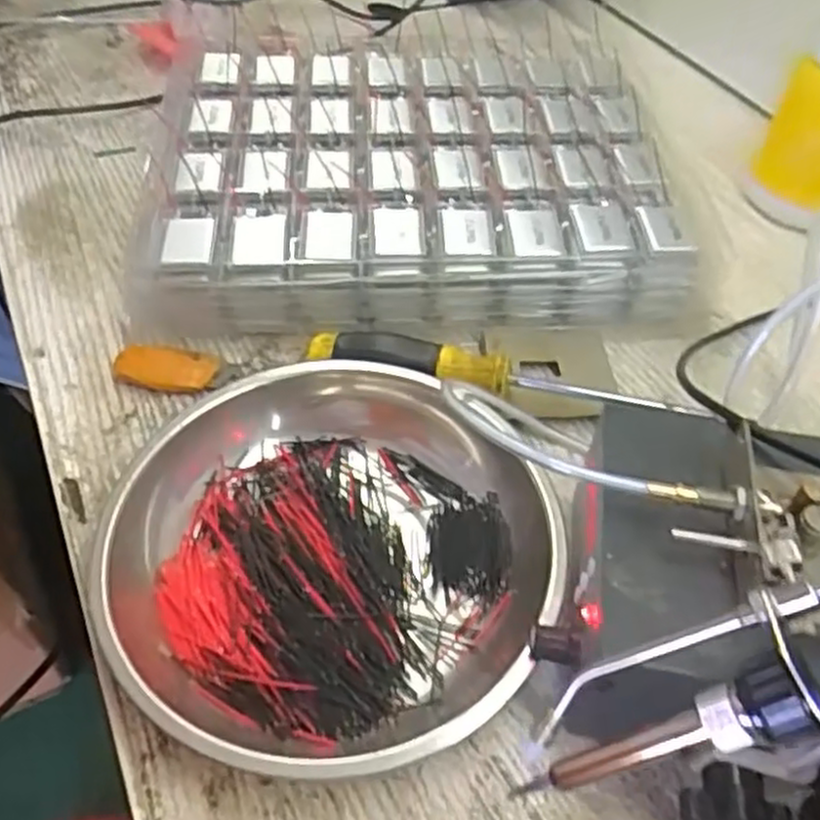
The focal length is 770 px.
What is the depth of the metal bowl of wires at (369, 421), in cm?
32.4
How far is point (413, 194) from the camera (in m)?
0.469
